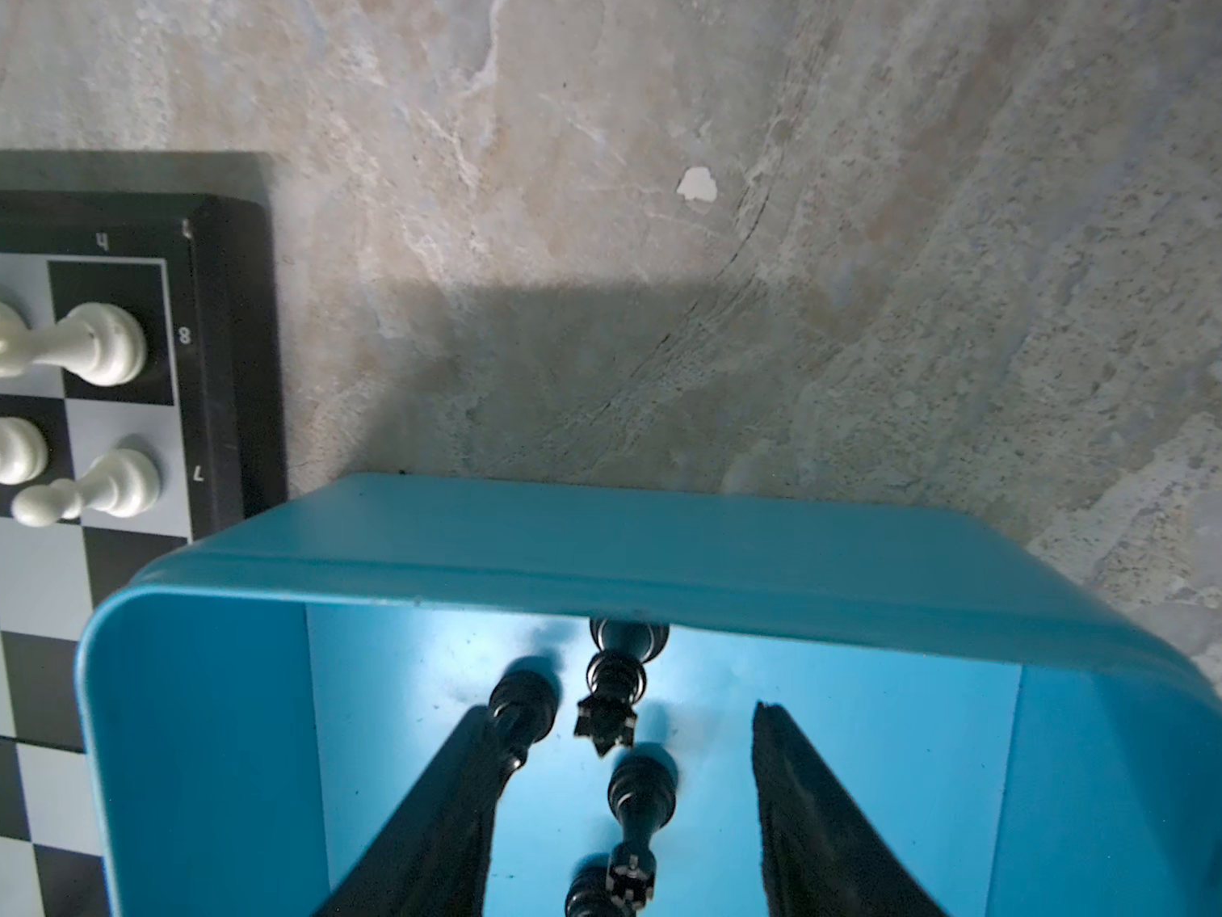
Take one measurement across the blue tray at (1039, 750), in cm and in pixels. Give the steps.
Real span ≈ 17.2 cm
Opposite edges: (79, 696), (1216, 696)
Apparent span = 1216 - 79 = 1137 px
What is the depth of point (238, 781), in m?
0.13
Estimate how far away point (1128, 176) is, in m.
0.11
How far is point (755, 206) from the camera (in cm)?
12.3
